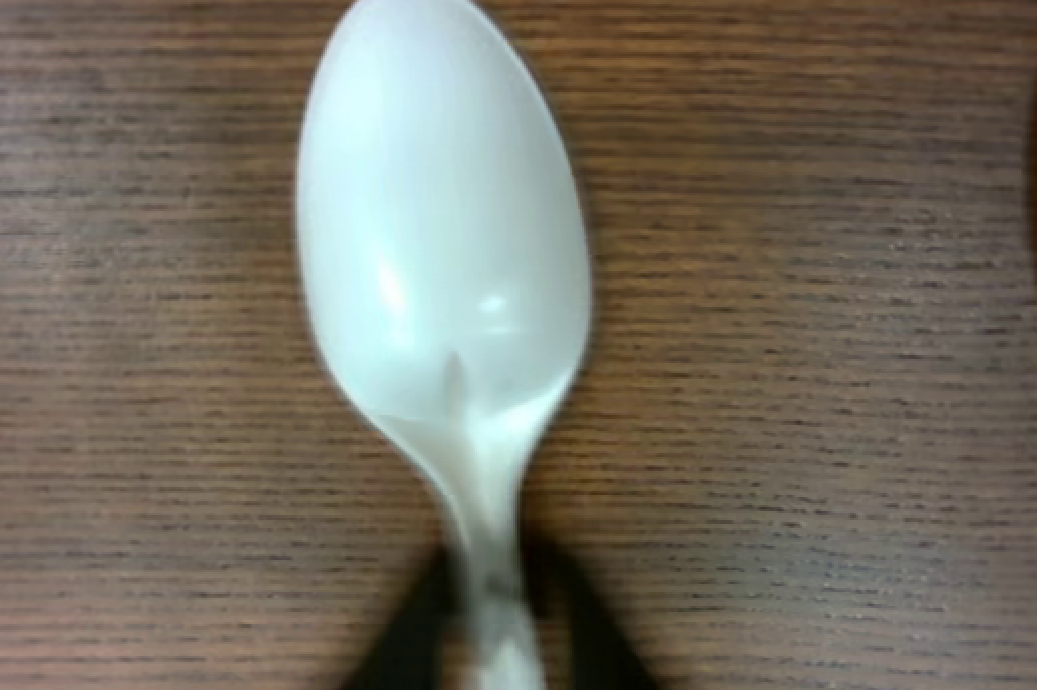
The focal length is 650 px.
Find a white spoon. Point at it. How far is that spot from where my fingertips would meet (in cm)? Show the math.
Where the fingertips would meet: at (500, 579), depth ≈ 9.5 cm
White spoon: at (442, 249), depth ≈ 8.3 cm
Forward = object depth - fingertip depth = 8.3 - 9.5 = -1.2 cm
Right of the fingertips ≈ -0.7 cm
Down from the fingertips ≈ -4.6 cm
Total distance = √(forward² + right² + down²) = √((-1.2)² + (-0.7)² + (-4.6)²) = 4.8 cm
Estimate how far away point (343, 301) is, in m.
0.08
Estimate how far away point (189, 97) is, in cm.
8.4
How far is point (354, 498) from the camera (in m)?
0.10
